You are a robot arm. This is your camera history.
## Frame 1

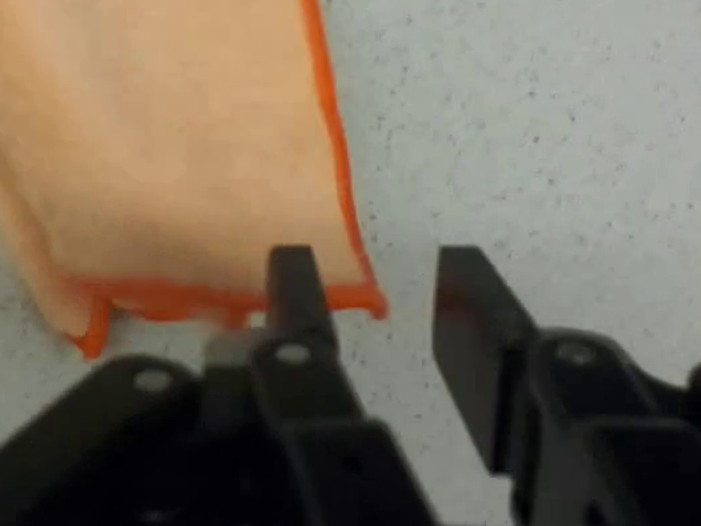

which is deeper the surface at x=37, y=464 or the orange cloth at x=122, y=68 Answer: Looks like the orange cloth at x=122, y=68.
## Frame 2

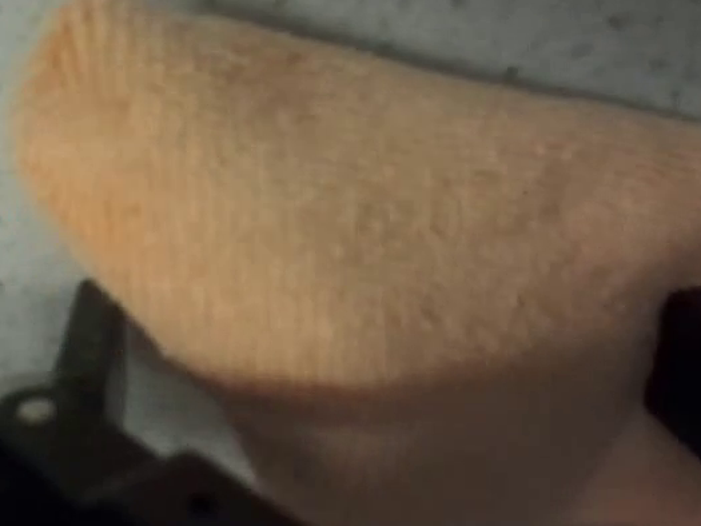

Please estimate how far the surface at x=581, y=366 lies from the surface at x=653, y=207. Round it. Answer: ~3cm
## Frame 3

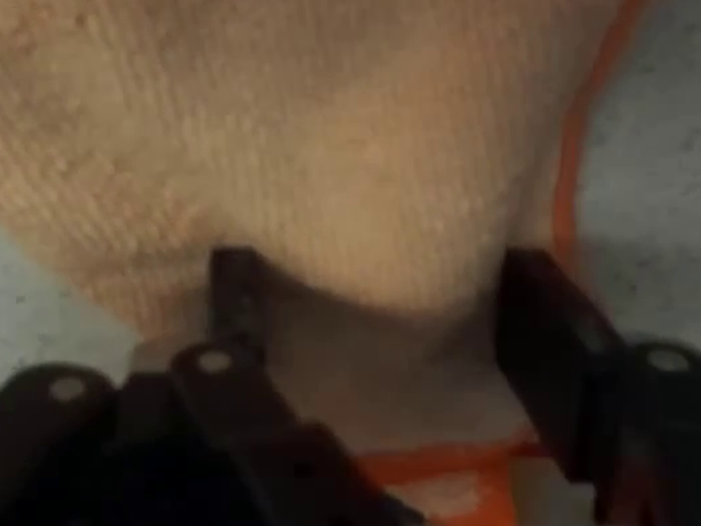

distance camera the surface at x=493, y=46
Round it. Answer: Estimated at 15cm.
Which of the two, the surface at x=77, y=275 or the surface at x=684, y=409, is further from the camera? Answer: Looks like the surface at x=77, y=275.
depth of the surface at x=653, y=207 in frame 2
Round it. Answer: About 15cm from the camera.
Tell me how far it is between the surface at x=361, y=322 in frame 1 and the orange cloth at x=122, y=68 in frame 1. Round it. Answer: ~14cm
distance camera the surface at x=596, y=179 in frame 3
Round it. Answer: The camera is 18cm from the surface at x=596, y=179 in frame 3.
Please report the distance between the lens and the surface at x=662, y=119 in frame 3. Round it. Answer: I'd say 18cm.
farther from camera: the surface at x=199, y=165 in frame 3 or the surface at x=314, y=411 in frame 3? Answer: The surface at x=314, y=411 in frame 3 lies farther out.
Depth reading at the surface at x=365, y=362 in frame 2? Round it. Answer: The depth is 14cm.
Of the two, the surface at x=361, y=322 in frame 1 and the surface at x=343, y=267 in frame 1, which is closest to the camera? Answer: The surface at x=343, y=267 in frame 1 sits closer.
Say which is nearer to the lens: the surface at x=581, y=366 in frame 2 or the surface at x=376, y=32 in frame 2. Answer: The surface at x=376, y=32 in frame 2 sits closer.
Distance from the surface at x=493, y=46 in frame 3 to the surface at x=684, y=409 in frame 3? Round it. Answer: I get 6cm.
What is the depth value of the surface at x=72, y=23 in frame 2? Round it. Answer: Its depth is about 12cm.
